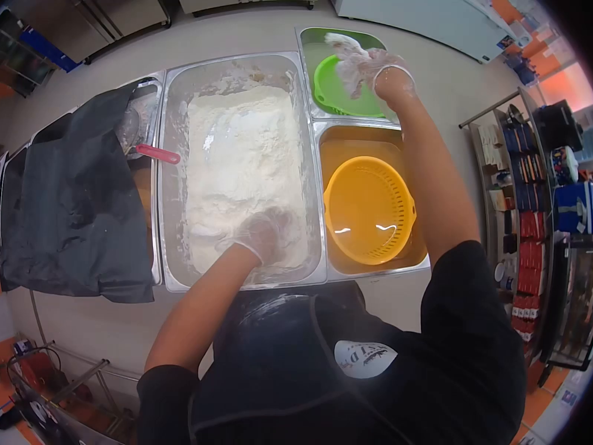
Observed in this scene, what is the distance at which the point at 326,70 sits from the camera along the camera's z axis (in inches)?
18.72

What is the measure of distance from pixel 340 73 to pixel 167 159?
382 millimetres

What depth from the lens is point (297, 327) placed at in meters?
0.275

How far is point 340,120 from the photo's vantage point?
17.70 inches

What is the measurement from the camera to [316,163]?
434 millimetres

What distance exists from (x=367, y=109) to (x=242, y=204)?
0.375 m

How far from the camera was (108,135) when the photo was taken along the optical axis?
33.1 centimetres

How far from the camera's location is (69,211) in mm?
354

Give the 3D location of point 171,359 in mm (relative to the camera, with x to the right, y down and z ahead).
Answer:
(-170, 192, 243)

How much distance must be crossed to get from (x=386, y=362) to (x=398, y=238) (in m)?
0.353

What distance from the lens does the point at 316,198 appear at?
42.9cm

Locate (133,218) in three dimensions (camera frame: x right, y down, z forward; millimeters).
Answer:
(-349, -12, 404)

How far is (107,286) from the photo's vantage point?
37.1 cm

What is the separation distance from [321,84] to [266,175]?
10.41 inches

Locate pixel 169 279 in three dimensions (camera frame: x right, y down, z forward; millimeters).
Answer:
(-250, 112, 392)

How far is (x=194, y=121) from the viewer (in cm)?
53.5

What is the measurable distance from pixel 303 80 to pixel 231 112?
229mm

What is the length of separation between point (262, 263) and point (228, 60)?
0.468 meters
